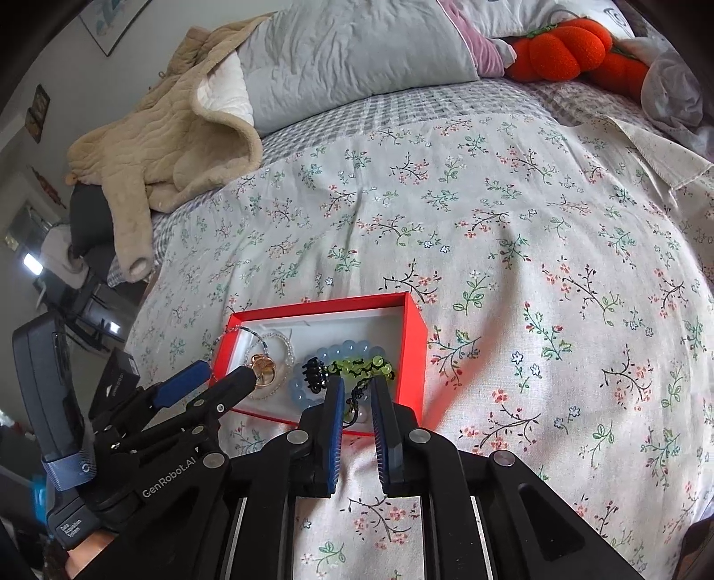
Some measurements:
I'd like the distance from the camera to the spot at (x=426, y=156). Use centimeters. Digits only.
Answer:
32.5
Estimate the distance between the camera and the spot at (x=462, y=372). Use centimeters. Digits only.
Answer:
19.2
Taking the spot at (x=525, y=364) as the reference, how far behind it is the spot at (x=484, y=251) in depth (centimeters)? Digits only.
Answer:
6.3
Quick one: depth of the spot at (x=366, y=425) (centimeters)? Digits only.
Answer:
15.6
So how far is the spot at (x=484, y=251) from the spot at (x=426, y=156) (centimeters)? Digits only.
Answer:
18.4
From where this photo was taken, how far away is the spot at (x=430, y=393) (centimeters)? Digits only.
Answer:
19.6
